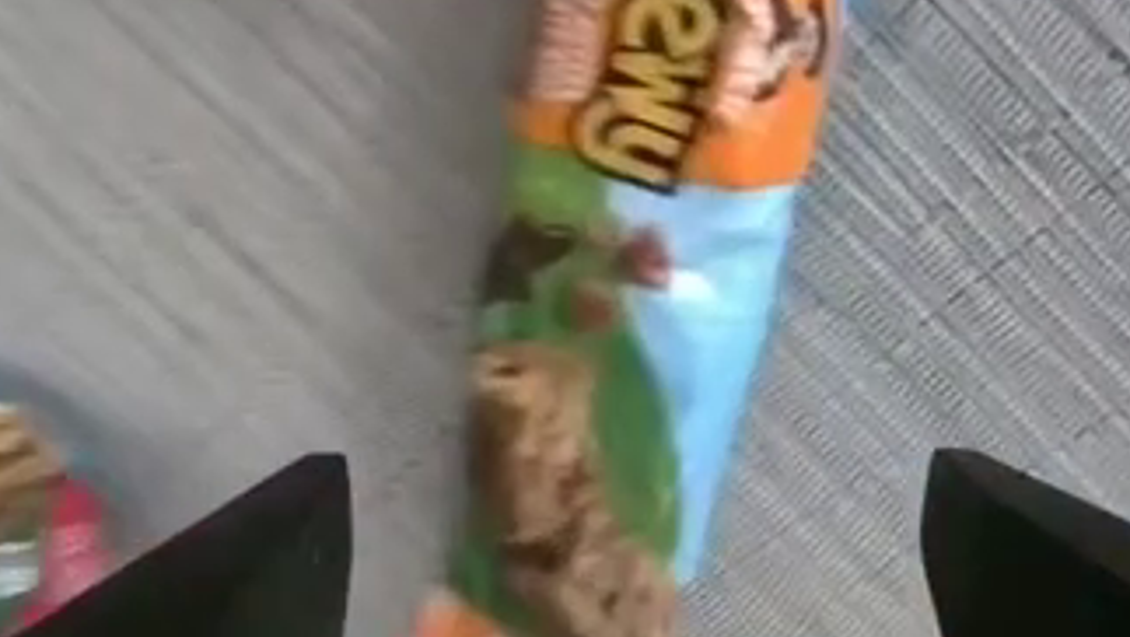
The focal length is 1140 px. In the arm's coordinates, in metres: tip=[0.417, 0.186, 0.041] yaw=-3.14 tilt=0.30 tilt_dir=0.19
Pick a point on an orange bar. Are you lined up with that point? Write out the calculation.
Orange bar: pixel (617, 225)
Spot straight below the gripper: (684, 369)
Error right in the image ≈ -0.009 m
Error up in the image ≈ 0.017 m
Image right, in the arm's axes = (cos(yaw), sin(yaw)) = (cos(-3.14), sin(-3.14)) = (-1.000, -0.002)
Image up, in the arm's axes = (-sin(yaw), cos(yaw)) = (0.002, -1.000)
Move = error right · image right + error up · image up = -0.009 · (-1.000, -0.002) + 0.017 · (0.002, -1.000) = (0.009, -0.017) m
Goal = tip + move = (0.417, 0.186) + (0.009, -0.017) = (0.426, 0.169) m
Distance to move = √(0.009² + (-0.017)²) = 0.019 m
Lined up (within 0.02 m)? 0.019 < 0.02, so yes
